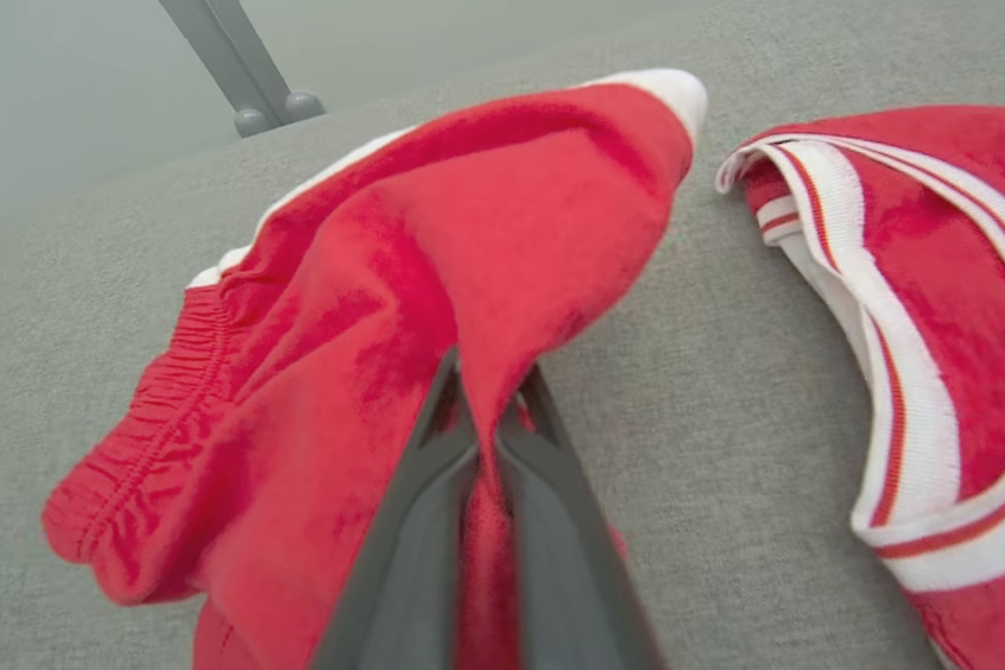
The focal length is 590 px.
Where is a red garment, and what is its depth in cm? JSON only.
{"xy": [468, 238], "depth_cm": 10.1}
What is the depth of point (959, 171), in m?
0.181
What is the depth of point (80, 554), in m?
0.143
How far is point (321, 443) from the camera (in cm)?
10.1
